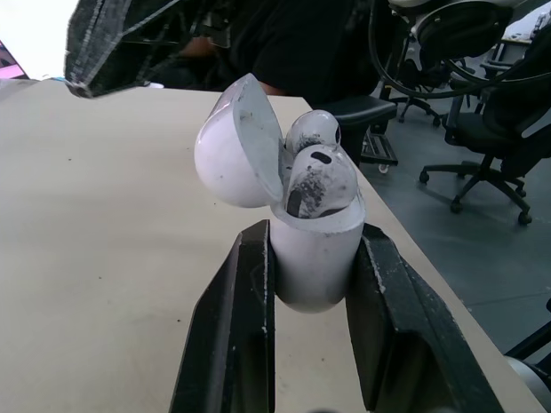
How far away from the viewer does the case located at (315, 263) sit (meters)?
0.069 m
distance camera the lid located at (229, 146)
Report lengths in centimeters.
6.1 cm
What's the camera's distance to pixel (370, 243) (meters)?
0.073 m
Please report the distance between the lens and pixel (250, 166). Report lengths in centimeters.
6.1 cm
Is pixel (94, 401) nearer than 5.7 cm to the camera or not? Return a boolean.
false
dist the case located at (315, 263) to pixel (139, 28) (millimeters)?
70 mm
